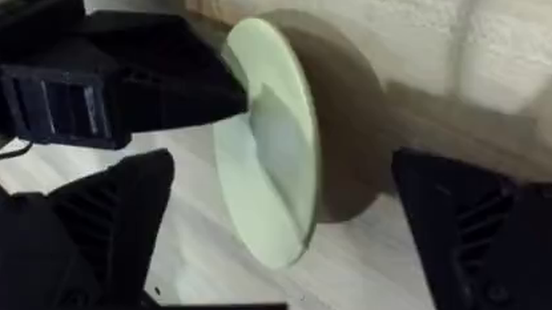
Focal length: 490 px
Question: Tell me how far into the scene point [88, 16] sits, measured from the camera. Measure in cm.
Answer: 26.6 cm.

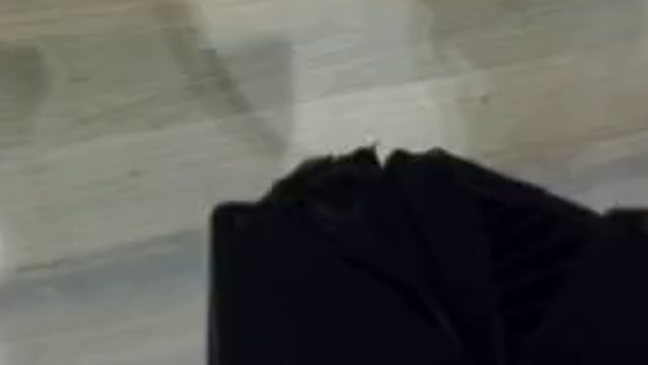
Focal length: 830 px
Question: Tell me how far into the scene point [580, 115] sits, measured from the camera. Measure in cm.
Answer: 41.0 cm.

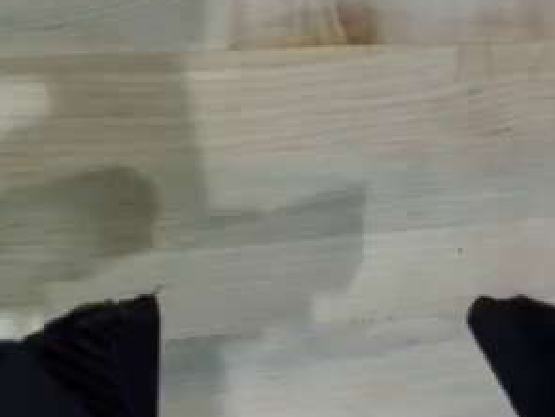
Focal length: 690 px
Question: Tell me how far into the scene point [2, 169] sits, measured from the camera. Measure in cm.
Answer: 29.2 cm.

